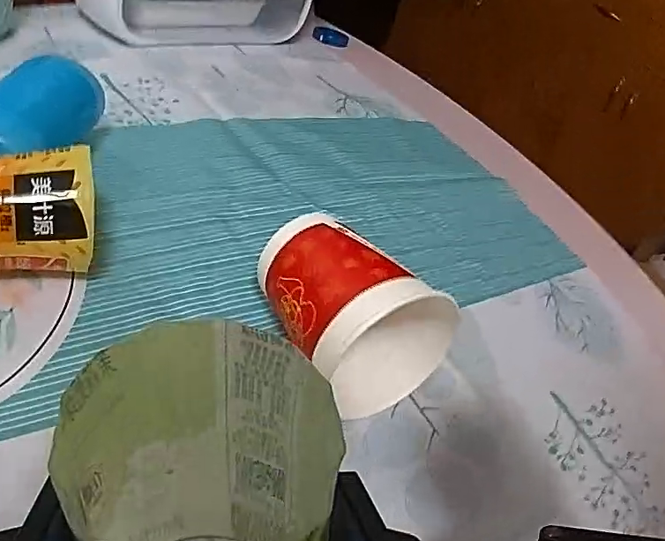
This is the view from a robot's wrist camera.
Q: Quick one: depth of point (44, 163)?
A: The camera is 21.2 cm from point (44, 163).
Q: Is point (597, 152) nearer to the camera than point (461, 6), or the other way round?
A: Point (597, 152) sits closer.
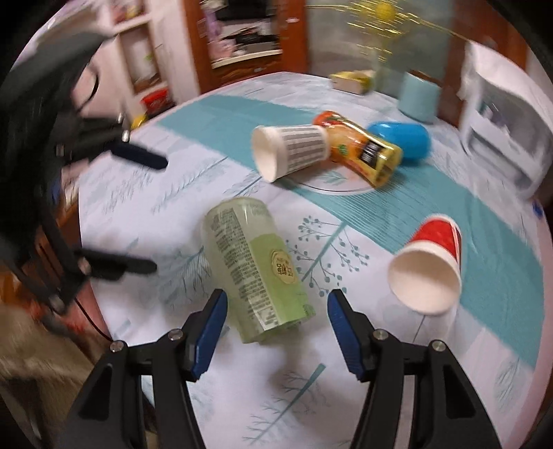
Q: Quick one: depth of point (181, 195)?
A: The camera is 27.0 cm from point (181, 195).
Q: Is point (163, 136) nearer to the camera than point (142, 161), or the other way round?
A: Point (142, 161) sits closer.
